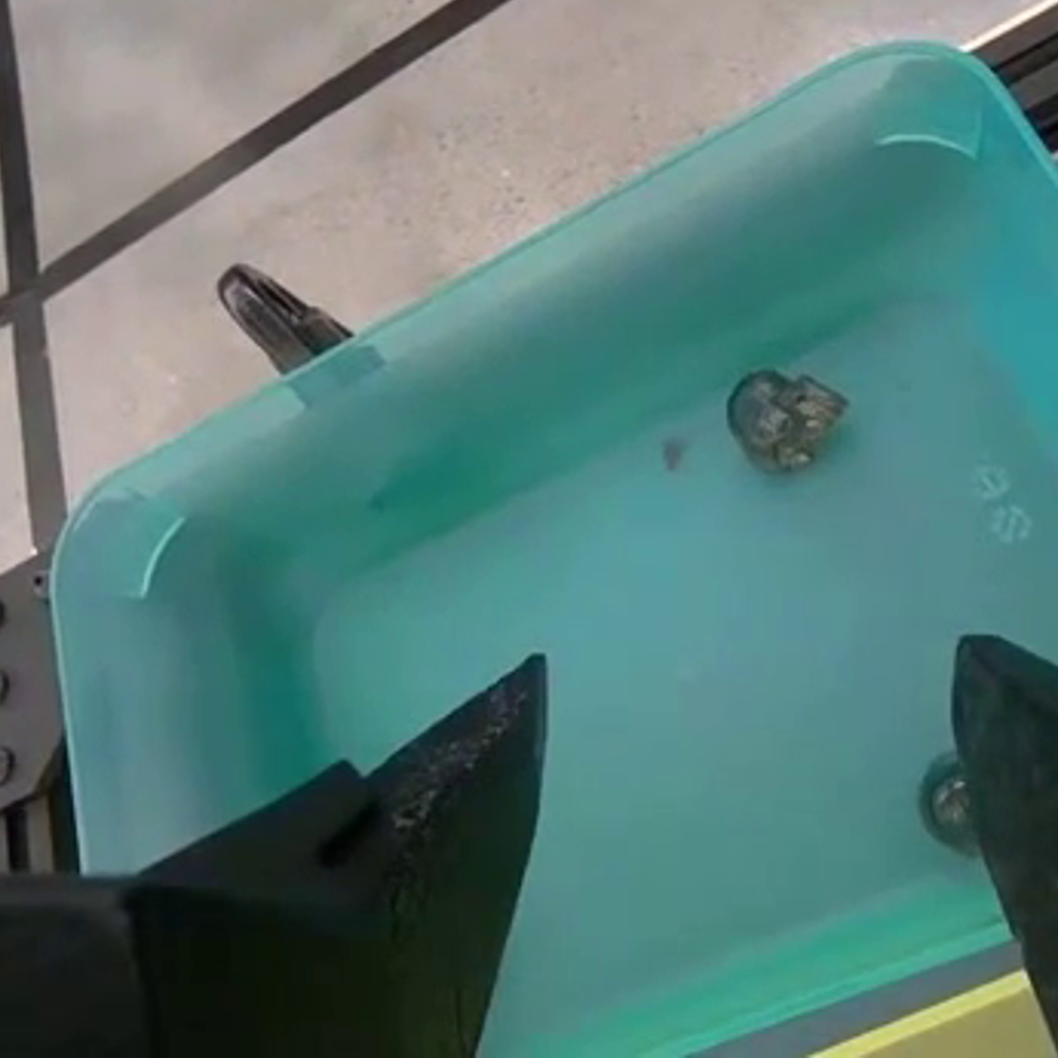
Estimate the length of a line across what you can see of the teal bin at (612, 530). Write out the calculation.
Physical span ≈ 13.8 cm
Opposite edges: (466, 273), (872, 988)
Span in pixels = √((872 - 466)² + (988 - 273)²) = 822 px
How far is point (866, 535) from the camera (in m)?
0.195
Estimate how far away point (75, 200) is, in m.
1.569
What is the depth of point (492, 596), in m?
0.221
